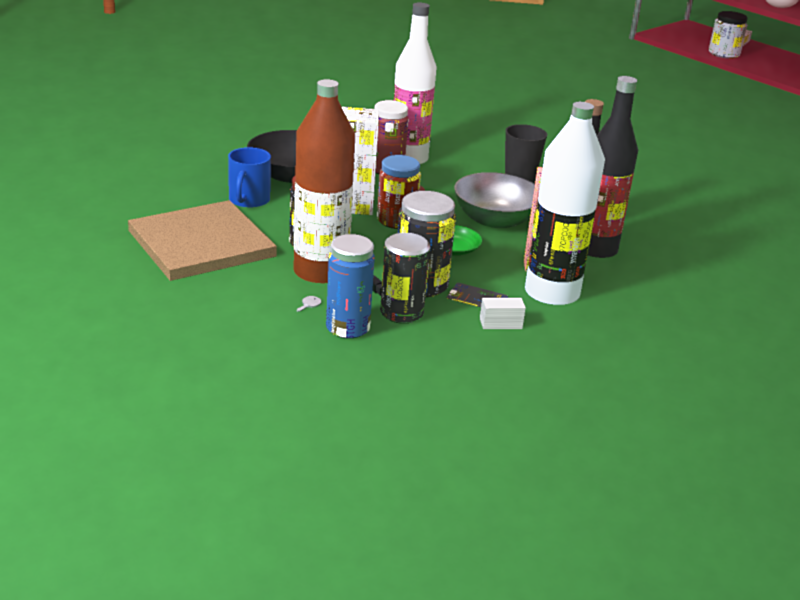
The distance of the cup @ (524, 150) from the jar @ (391, 131) is about 0.8 ft.
Relative to the camera, the bowl @ (495, 198) sits at a depth of 6.4 ft.
From the lens, the cup @ (524, 150) is about 6.4 ft away.
Between the jar @ (391, 131) and the point at (299, 146), the lens is nearest to the point at (299, 146).
The depth of the point at (232, 407) is 4.6 ft.
The camera is separated from the point at (13, 594) by 3.6 ft.
The scene depth at the point at (264, 154) is 6.2 ft.
